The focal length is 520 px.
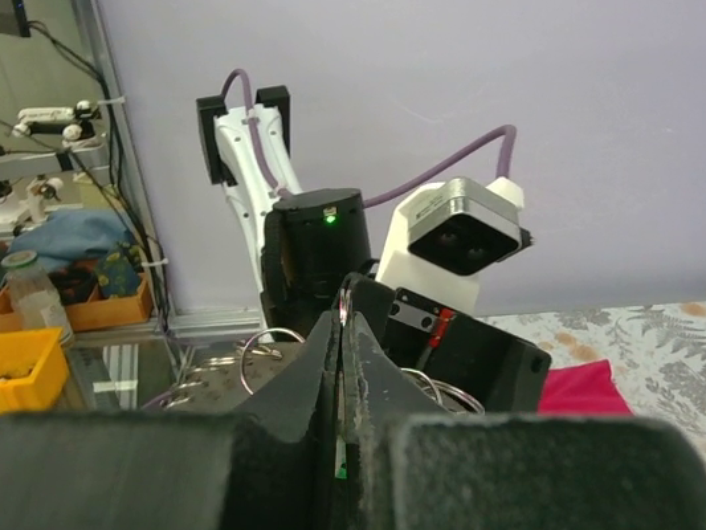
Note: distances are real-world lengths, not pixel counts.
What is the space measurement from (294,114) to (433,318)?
0.576 m

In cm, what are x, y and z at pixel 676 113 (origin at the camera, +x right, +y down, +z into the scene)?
(49.0, -23.0, 78.1)

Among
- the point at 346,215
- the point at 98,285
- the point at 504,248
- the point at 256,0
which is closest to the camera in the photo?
the point at 504,248

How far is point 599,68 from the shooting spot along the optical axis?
74.5 centimetres

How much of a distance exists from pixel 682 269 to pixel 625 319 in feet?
0.614

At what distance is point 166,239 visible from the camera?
0.850 m

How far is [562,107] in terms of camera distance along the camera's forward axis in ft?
2.529

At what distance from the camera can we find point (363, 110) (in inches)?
30.00

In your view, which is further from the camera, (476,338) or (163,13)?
(163,13)

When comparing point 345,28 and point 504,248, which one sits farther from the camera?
point 345,28

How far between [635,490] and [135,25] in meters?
0.808

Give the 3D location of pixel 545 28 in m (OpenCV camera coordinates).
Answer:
(0.268, -0.330, 0.717)

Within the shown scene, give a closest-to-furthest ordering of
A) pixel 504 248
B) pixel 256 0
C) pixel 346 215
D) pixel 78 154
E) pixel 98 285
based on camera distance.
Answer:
pixel 504 248
pixel 346 215
pixel 256 0
pixel 78 154
pixel 98 285

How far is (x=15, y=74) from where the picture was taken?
2136 millimetres

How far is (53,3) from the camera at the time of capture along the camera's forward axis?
679 millimetres

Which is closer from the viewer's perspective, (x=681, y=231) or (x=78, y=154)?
(x=78, y=154)

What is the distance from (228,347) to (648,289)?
2.449 ft

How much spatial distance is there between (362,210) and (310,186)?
1.690 feet

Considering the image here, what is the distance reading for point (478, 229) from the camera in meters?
0.239

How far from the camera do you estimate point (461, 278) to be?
268mm

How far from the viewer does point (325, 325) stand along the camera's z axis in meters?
0.132

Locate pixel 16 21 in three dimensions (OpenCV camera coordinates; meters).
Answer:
(-0.355, -0.257, 0.533)

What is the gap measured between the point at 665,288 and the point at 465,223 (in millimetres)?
864
